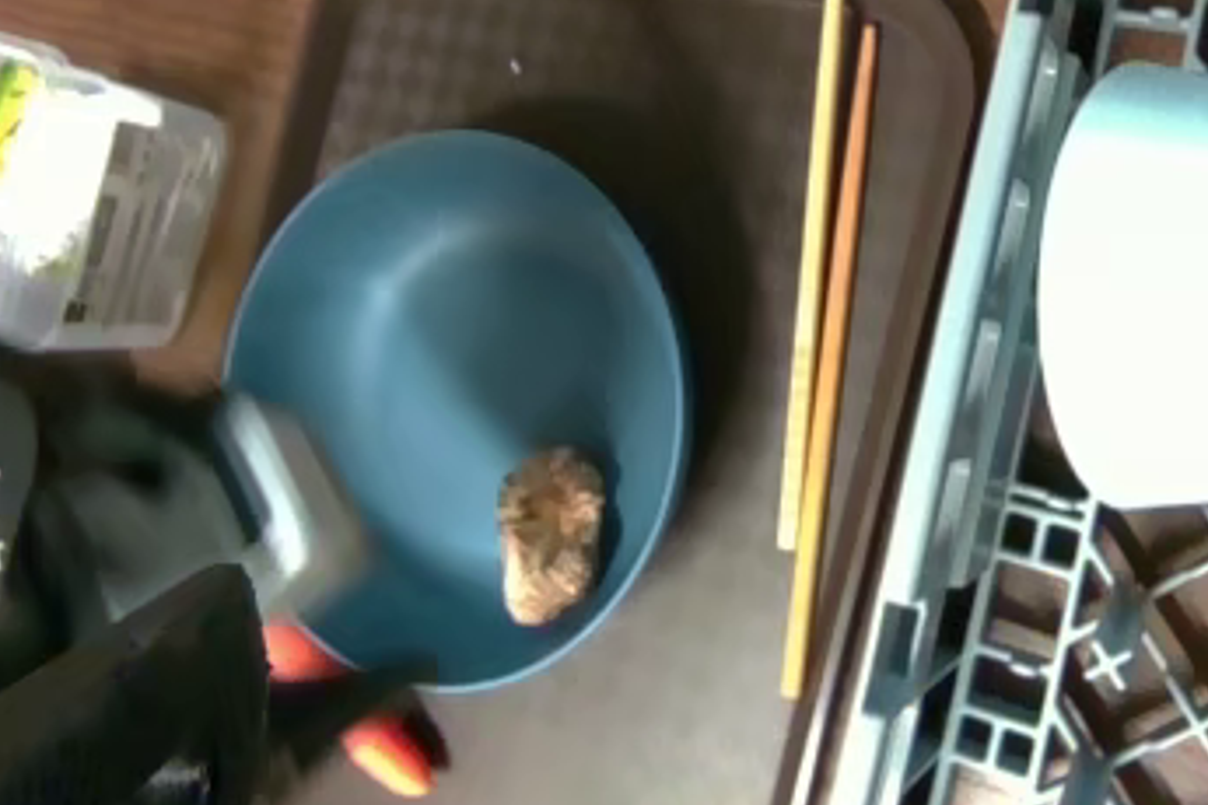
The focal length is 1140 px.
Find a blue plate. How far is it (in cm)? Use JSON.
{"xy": [460, 334], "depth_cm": 45.7}
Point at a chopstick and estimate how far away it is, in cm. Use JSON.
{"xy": [863, 78], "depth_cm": 41.1}
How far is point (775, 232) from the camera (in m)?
0.420
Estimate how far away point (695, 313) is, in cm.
42.8
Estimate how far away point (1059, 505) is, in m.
0.363
